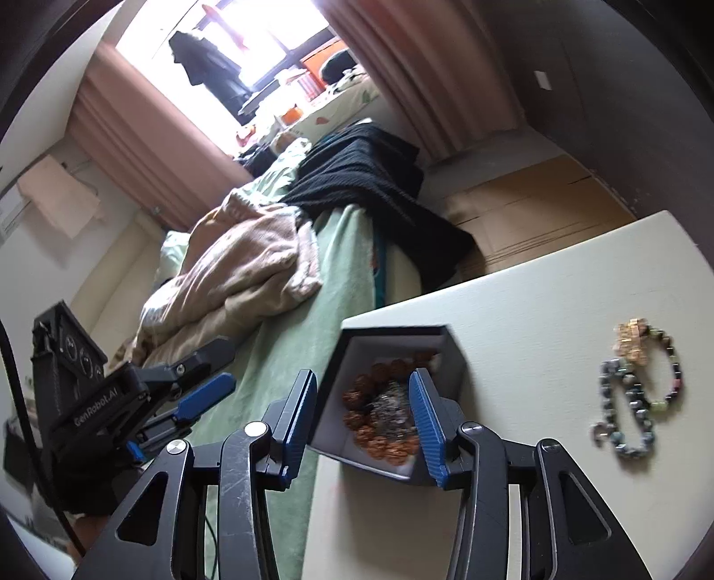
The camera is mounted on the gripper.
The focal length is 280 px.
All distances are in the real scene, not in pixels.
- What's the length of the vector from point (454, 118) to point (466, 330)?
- The distance separating point (454, 118) and point (466, 330) is roughly 1407 mm.
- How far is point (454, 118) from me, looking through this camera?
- The image puts point (454, 118) at a depth of 1133 mm.
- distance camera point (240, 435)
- Point (240, 435) appears at a camera distance of 72 mm.
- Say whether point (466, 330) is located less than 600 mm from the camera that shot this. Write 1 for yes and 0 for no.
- 1
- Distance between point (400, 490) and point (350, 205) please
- The vector from point (400, 490) to point (350, 205) has a length of 559 mm.
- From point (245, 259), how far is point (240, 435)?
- distance from point (245, 259) to point (240, 435) is roughly 473 mm
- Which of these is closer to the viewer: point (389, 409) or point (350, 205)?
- Out of point (389, 409) and point (350, 205), closest to the camera is point (389, 409).
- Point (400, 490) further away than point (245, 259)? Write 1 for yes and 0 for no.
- 0
